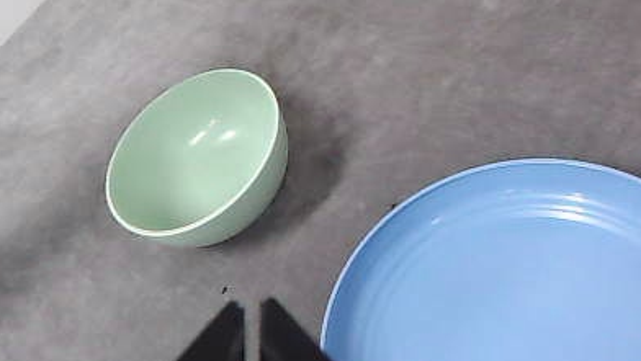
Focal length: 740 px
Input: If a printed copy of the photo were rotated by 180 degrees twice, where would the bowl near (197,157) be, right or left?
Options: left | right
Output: left
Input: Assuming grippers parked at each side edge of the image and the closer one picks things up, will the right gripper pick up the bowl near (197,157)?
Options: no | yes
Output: no
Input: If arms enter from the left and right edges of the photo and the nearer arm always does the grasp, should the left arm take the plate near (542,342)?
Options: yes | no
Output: no
